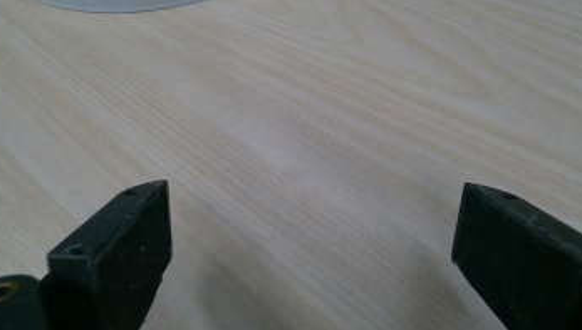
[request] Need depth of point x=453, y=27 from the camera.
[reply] around 163 mm
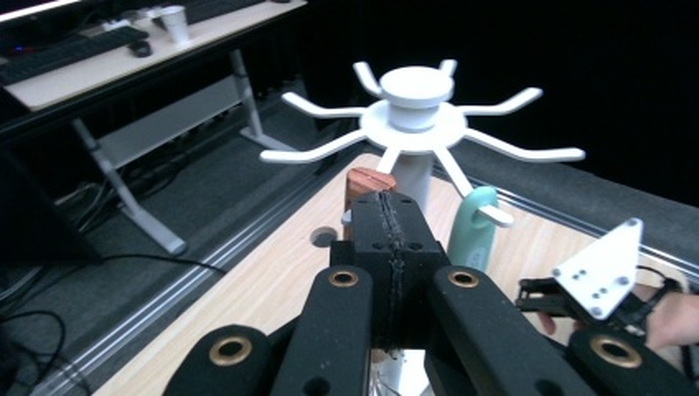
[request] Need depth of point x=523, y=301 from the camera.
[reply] around 383 mm
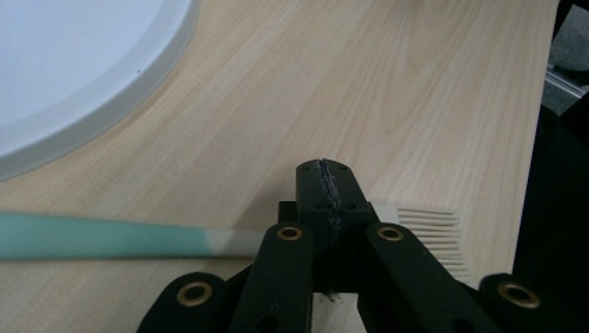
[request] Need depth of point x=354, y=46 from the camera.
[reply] around 151 mm
